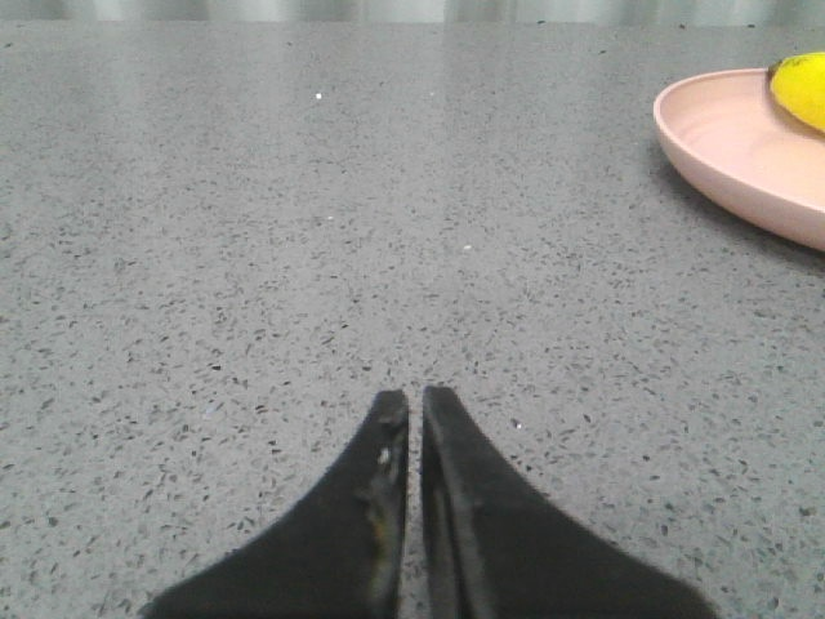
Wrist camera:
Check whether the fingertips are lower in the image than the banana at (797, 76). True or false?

True.

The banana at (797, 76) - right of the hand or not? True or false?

True.

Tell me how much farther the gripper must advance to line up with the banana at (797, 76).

The banana at (797, 76): 256 mm.

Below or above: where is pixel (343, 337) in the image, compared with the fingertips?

Pixel (343, 337) appears above the fingertips in the image.

